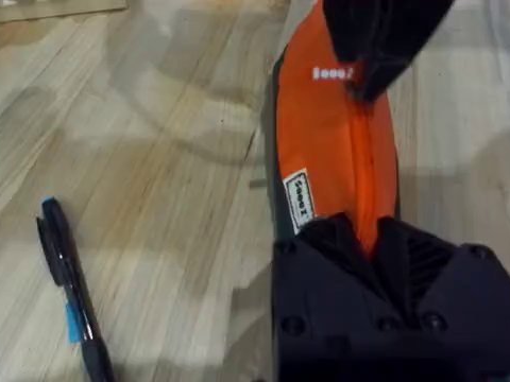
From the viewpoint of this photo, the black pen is 9 inches away.
